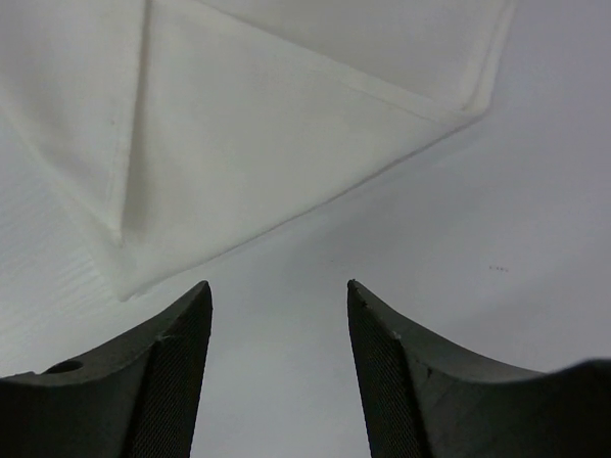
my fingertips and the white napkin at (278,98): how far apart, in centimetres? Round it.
13
